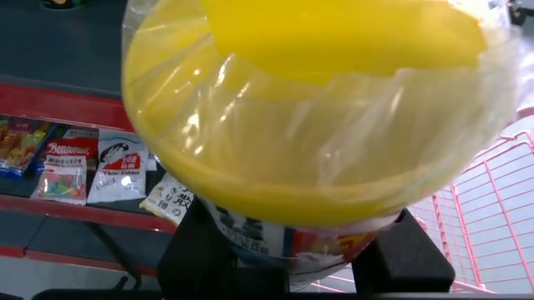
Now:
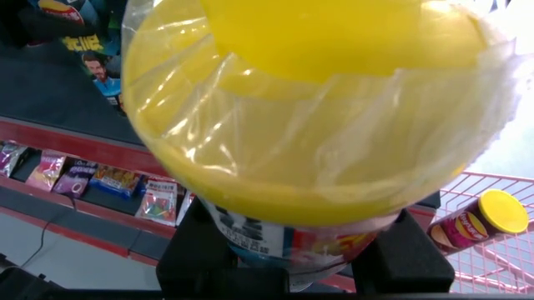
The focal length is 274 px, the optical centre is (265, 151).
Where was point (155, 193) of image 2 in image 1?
[57, 169]
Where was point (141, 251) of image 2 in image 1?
[43, 247]
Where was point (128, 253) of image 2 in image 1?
[23, 253]
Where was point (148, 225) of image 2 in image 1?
[51, 207]
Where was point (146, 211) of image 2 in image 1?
[46, 190]
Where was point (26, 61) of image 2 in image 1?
out of view
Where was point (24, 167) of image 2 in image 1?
out of view
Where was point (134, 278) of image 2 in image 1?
[35, 280]
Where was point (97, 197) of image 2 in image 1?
out of view
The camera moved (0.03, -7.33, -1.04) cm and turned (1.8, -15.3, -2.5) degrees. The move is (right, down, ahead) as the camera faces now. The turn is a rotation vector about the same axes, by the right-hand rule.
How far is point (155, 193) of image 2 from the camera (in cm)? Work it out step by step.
Same point in image 1: (57, 169)
Lens distortion: small
Without the rotation = (57, 169) rotated by (-1.8, 15.3, 2.5) degrees = (154, 168)
Parallax in y = 168 - 193 = -25 px
Pixels from centre = 168 - 151 = 17 px
Depth = (focal length × move down - pixels from centre × move ahead) / parallax = (274 × (-7.33) - 17 × (-1.04)) / (-25) = (-2008.42 - (-17.68)) / (-25) = -1990.74 / (-25) = 79.6 cm
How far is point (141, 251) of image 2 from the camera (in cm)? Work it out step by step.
Same point in image 1: (43, 247)
Lens distortion: small
Without the rotation = (43, 247) rotated by (-1.8, 15.3, 2.5) degrees = (140, 234)
Parallax in y = 234 - 251 = -17 px
Pixels from centre = 234 - 151 = 83 px
Depth = (focal length × move down - pixels from centre × move ahead) / parallax = (274 × (-7.33) - 83 × (-1.04)) / (-17) = (-2008.42 - (-86.32)) / (-17) = -1922.1 / (-17) = 113.1 cm
